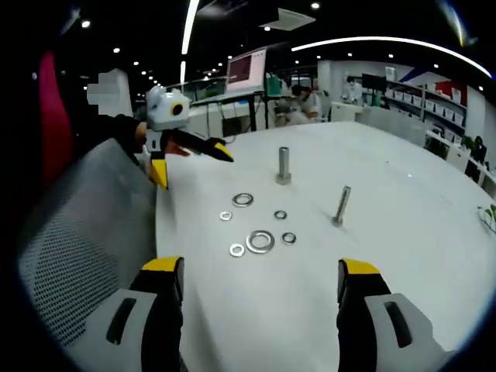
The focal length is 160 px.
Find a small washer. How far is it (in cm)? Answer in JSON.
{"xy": [236, 251], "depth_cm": 18.5}
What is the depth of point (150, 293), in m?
0.06
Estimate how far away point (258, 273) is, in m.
0.16
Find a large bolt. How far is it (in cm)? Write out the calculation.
Position in the image: (283, 177)
Endpoints: (283, 146), (283, 184)
Size in pixels = 184 - 146 = 38 px
True size ~ 6.9 cm
Depth = focal length * true size / size in pixels = 160 * 6.9 / 38 = 29.1 cm
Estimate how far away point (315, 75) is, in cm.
361.0
